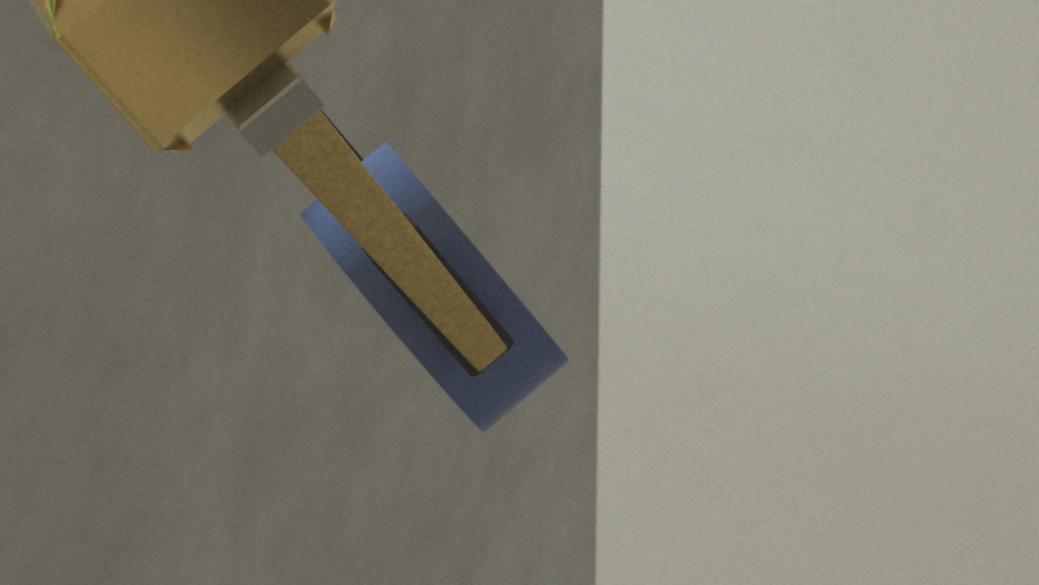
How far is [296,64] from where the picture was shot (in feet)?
2.801

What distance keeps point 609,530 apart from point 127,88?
1.403m

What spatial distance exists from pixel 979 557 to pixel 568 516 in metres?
0.580

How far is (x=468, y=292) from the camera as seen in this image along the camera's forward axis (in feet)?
1.551

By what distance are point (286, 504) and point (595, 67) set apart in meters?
0.267

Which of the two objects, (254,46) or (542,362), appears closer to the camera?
(254,46)

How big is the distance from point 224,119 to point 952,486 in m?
1.075

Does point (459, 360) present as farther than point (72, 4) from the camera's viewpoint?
Yes

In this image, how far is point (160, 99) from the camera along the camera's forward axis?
0.409 m

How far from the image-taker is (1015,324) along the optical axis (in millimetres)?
1930

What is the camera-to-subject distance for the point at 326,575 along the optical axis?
989 millimetres

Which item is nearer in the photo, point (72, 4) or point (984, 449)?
point (72, 4)

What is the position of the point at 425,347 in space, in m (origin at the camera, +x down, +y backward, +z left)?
(0.009, -0.483, 0.015)

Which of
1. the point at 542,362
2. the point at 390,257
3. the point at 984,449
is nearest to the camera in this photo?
the point at 390,257

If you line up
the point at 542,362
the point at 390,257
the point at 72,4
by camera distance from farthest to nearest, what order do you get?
the point at 542,362
the point at 390,257
the point at 72,4

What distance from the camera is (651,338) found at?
192.3 centimetres

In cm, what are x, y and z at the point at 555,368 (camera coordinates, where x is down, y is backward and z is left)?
(1.3, -50.1, -0.6)

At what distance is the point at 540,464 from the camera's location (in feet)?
3.931

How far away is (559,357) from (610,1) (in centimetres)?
171.7

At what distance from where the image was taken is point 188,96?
1.345ft

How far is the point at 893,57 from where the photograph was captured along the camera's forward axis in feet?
7.036

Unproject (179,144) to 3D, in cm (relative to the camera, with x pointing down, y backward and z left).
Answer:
(-2.1, -41.5, 4.7)
